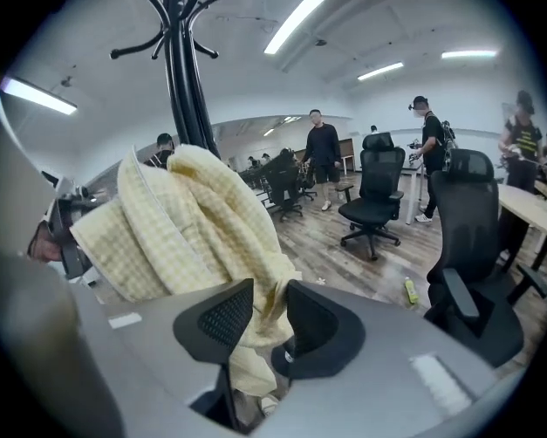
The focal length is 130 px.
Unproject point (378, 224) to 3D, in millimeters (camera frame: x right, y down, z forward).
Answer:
(878, 51, 939)

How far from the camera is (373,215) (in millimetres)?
1011

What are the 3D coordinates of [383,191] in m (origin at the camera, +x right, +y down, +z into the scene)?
(1.131, -0.278, 1.112)

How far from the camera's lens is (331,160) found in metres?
1.96

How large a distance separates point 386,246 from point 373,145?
107.2cm

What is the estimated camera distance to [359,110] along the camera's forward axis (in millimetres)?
3089

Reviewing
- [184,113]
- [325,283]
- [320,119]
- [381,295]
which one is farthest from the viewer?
[320,119]

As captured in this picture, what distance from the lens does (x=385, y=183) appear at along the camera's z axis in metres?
1.07

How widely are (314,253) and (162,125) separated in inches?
130.75

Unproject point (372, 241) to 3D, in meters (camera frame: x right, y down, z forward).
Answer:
(0.989, 0.227, 1.139)

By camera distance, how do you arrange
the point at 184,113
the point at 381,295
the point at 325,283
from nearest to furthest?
the point at 184,113 → the point at 381,295 → the point at 325,283

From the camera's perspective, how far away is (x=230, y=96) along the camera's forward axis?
2048 millimetres

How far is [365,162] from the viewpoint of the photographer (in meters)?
1.21

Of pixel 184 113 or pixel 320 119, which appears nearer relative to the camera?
pixel 184 113

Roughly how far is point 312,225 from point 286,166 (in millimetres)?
958

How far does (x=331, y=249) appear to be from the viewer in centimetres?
139.8

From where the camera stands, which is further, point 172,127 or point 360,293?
point 172,127

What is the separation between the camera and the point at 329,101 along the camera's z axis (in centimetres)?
294.4

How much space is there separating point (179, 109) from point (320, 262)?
4.694ft

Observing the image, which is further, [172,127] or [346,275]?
[172,127]

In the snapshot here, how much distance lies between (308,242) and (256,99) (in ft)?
10.18

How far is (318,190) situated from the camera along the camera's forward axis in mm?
3494

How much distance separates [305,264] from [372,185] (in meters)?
1.11
